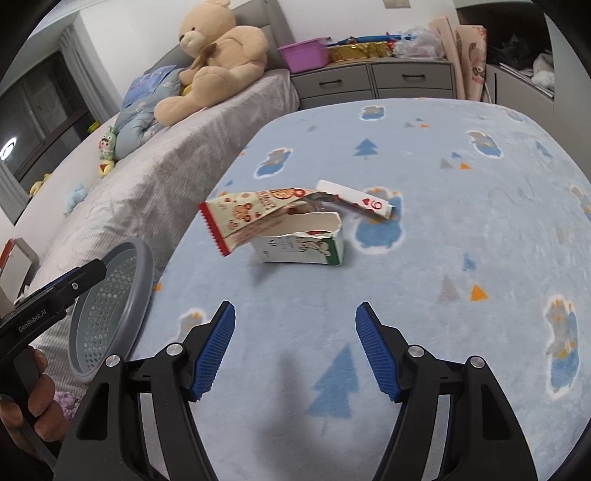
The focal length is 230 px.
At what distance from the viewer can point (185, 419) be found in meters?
0.044

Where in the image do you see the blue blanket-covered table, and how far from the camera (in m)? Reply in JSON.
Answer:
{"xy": [461, 229], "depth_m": 0.170}

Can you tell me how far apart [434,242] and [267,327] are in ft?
0.526

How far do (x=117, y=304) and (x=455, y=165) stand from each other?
64.8cm

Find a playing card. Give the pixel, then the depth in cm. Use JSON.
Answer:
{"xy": [354, 201], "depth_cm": 21.5}

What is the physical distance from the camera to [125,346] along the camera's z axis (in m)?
0.191

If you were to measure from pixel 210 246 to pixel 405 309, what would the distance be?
0.226 metres

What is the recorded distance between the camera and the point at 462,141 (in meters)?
0.246

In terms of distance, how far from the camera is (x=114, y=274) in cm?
35.5

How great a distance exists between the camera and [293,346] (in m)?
0.161

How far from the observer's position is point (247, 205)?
0.181m

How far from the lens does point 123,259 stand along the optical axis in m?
0.349

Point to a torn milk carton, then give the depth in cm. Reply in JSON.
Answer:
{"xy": [301, 240], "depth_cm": 18.2}

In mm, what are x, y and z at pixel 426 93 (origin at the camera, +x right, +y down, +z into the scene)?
(712, -841, 867)

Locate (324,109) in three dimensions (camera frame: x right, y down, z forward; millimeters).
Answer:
(68, -323, 458)

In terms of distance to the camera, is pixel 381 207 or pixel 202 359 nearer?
pixel 202 359

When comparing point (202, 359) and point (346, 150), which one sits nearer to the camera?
point (202, 359)

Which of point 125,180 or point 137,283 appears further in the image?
point 125,180

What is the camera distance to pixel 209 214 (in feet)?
0.578

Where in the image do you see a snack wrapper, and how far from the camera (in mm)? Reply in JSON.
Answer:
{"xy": [243, 218], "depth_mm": 180}

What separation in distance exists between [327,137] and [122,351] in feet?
1.434
